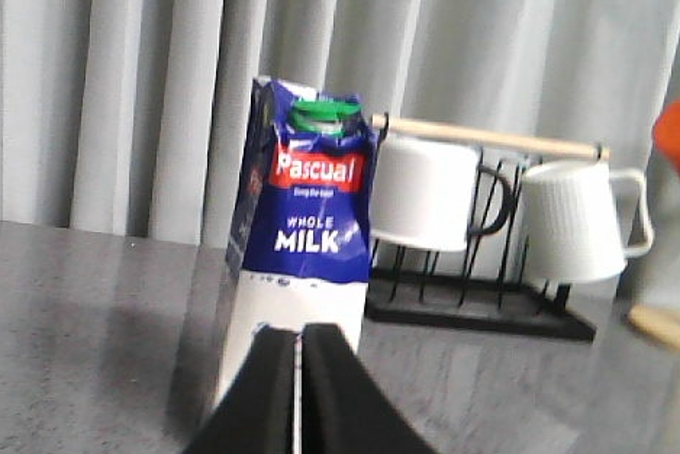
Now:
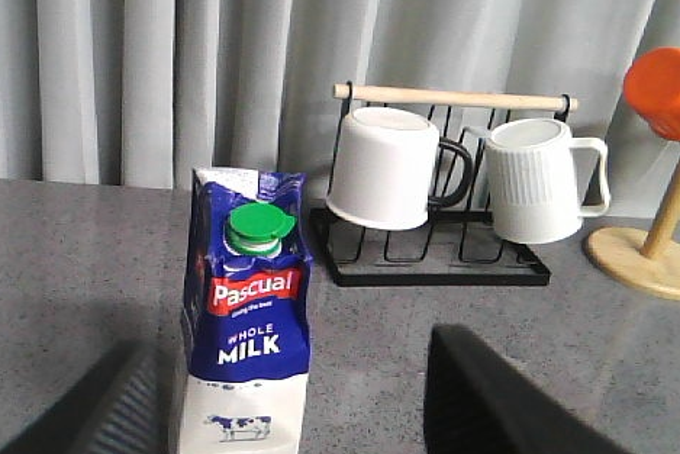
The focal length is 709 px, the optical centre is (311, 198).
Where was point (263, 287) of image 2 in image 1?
[325, 173]
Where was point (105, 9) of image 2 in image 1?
[151, 60]
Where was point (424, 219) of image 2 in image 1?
[463, 247]
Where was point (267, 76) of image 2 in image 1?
hidden
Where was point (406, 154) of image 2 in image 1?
[444, 167]
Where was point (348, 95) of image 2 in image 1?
[385, 125]
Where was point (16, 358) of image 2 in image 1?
[35, 337]
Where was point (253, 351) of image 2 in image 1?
[311, 245]
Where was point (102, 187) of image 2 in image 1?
[127, 238]
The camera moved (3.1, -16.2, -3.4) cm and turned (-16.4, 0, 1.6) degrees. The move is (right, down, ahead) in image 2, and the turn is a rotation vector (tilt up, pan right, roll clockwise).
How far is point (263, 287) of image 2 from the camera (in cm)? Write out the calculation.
Match in image 1: (325, 173)
Lens distortion: small
Without the rotation = (325, 173) rotated by (16.4, 0, -1.6) degrees = (322, -39)
Parallax in y = -39 - 287 = -326 px
Pixels from centre = -39 - 198 = -237 px
Depth = (focal length * move down - pixels from centre * move ahead) / parallax = (709 * (-16.2) - (-237) * (-3.4)) / (-326) = (-11485.8 - 805.8) / (-326) = -12291.6 / (-326) = 37.7 cm
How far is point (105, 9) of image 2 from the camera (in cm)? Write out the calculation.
Match in image 1: (151, 60)
Lens distortion: small
Without the rotation = (151, 60) rotated by (16.4, 0, -1.6) degrees = (127, -164)
Parallax in y = -164 - 9 = -173 px
Pixels from centre = -164 - 198 = -362 px
Depth = (focal length * move down - pixels from centre * move ahead) / parallax = (709 * (-16.2) - (-362) * (-3.4)) / (-173) = (-11485.8 - 1230.8) / (-173) = -12716.6 / (-173) = 73.5 cm
